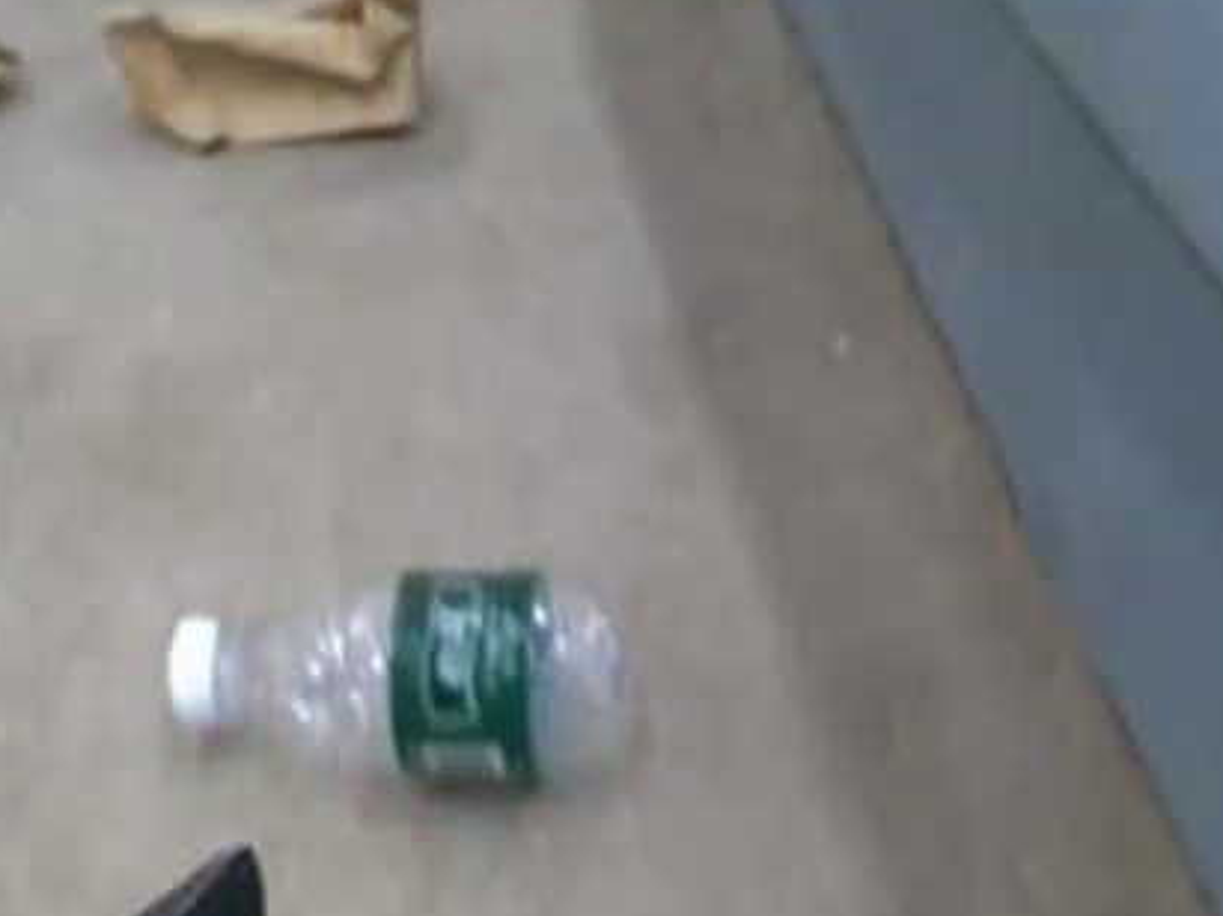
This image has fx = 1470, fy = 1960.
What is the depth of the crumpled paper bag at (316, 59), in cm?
83.2
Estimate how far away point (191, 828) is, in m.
0.56
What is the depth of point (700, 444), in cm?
69.9
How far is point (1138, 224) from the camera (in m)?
0.51
